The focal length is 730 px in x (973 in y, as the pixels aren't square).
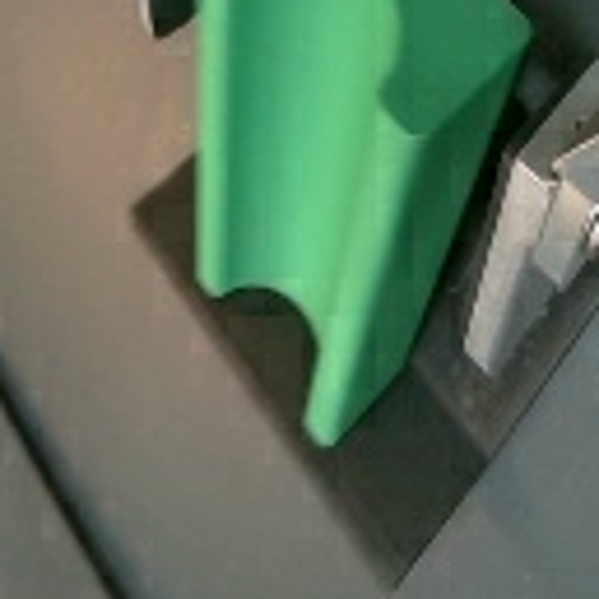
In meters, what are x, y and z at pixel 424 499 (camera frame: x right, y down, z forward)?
(0.035, 0.042, 0.204)

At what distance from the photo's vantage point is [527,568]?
0.702 feet

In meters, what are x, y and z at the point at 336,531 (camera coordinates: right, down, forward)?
(0.013, 0.059, 0.247)

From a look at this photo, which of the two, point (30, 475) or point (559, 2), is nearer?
point (559, 2)

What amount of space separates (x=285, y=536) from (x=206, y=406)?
47 mm

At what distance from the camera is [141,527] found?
0.297 meters

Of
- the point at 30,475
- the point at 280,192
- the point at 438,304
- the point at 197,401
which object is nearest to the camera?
the point at 280,192

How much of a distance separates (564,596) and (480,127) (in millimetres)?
119

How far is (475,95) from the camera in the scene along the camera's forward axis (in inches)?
5.02

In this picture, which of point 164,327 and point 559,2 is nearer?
point 559,2

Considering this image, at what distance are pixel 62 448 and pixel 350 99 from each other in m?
0.214

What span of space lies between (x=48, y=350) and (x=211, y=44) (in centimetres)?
19.3

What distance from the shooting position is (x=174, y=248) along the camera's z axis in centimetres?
22.9

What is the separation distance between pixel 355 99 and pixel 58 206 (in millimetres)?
188

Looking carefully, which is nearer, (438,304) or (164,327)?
(438,304)

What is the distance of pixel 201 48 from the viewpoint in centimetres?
16.0

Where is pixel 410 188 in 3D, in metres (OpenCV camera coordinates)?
(0.020, -0.015, 0.132)

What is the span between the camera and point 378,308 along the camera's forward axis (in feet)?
0.528

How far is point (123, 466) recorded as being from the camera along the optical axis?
299 mm

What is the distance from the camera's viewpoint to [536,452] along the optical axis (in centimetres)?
20.9

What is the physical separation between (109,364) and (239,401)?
0.066m

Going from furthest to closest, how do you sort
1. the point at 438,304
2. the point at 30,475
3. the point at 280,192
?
the point at 30,475 → the point at 438,304 → the point at 280,192

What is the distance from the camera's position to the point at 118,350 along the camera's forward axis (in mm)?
294
